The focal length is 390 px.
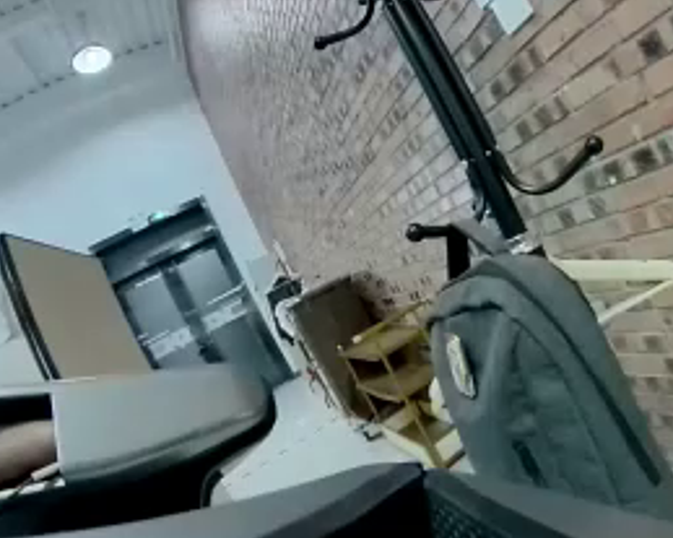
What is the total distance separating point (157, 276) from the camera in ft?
18.567

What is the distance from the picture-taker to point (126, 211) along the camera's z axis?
17.980 ft

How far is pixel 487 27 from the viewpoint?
0.790 metres

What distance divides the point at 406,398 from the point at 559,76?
139.8cm

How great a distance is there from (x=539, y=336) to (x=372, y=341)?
145.8 cm

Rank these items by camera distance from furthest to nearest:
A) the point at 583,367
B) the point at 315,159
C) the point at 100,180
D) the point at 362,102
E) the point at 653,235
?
the point at 100,180, the point at 315,159, the point at 362,102, the point at 653,235, the point at 583,367

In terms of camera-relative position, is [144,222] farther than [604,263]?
Yes

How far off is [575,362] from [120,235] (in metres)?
6.100

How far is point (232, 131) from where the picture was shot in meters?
4.502

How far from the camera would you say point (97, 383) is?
0.123 meters

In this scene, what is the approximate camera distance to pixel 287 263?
15.332 ft

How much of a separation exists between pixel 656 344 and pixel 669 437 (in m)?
0.311

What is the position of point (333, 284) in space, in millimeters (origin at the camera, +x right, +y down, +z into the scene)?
(-19, 95, 2418)

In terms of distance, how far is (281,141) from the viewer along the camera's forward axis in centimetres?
279.3

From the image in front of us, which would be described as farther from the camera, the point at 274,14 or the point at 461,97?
the point at 274,14

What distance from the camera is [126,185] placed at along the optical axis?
549.1 centimetres

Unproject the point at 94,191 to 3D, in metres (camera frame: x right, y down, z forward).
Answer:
(-3.445, -1.080, 5.361)

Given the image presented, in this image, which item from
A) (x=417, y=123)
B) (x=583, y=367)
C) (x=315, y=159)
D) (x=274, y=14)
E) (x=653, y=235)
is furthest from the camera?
(x=315, y=159)

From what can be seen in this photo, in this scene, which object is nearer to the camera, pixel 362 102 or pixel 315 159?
pixel 362 102

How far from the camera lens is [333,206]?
2373mm

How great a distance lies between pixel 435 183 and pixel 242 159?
3.682 metres

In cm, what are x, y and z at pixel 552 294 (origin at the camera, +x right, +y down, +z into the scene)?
(18.5, 2.3, 30.5)

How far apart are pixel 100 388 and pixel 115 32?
21.661 ft
